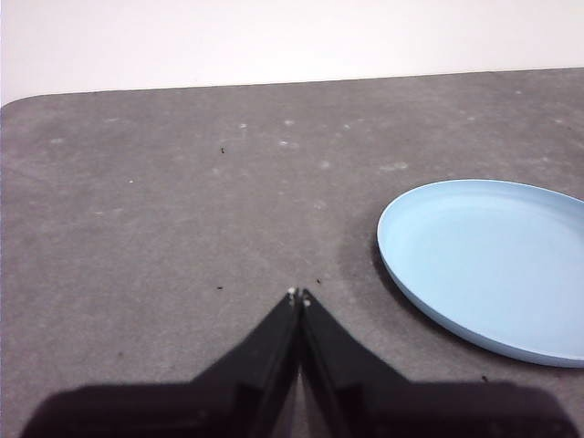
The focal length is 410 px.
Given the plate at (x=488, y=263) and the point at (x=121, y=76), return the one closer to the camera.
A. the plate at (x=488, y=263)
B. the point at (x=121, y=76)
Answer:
A
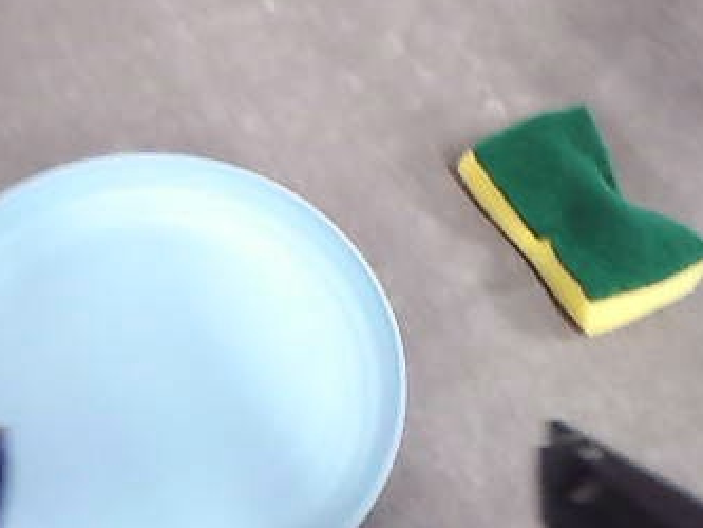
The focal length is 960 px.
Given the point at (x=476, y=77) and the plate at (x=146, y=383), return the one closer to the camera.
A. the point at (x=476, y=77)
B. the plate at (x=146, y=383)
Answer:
B
